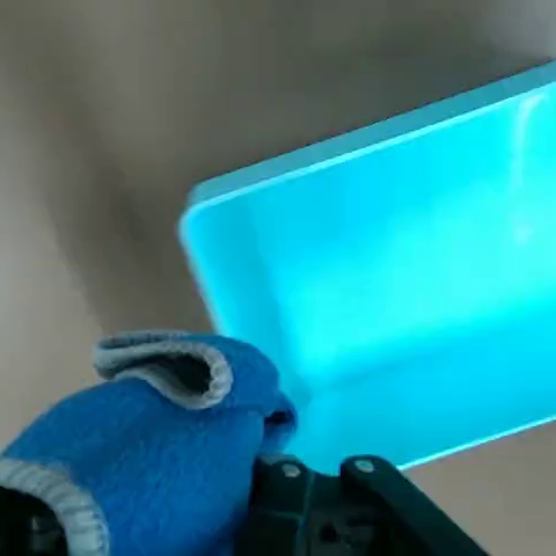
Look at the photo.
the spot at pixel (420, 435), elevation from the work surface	3 in
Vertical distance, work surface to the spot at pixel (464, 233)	0 in
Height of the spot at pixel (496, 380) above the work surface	2 in
